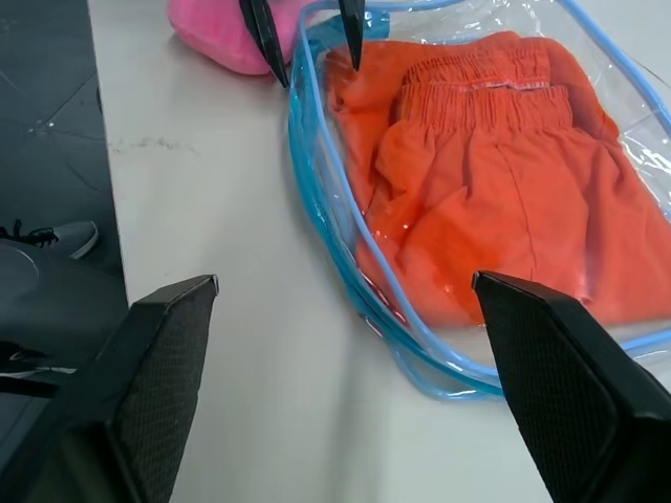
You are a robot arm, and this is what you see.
Prompt: Estimate the distance that separates the surface at (489, 80) and the cloth seen at (494, 188). In cm, please. A rough figure will do.
Response: 8 cm

Prompt: How far do you reckon the surface at (187, 178) is from the surface at (174, 80) (cm)? A rough figure will do.
Response: 8 cm

Prompt: Which has the larger distance to the camera, the surface at (174, 80) or the cloth seen at (494, 188)?
Response: The surface at (174, 80)

Prompt: farther from camera: the surface at (606, 288) or the surface at (187, 178)?
Response: The surface at (187, 178)

Prompt: Determine whether the surface at (609, 386) is positioned at a distance of less than 3 cm from the camera. Return a boolean.
Response: False

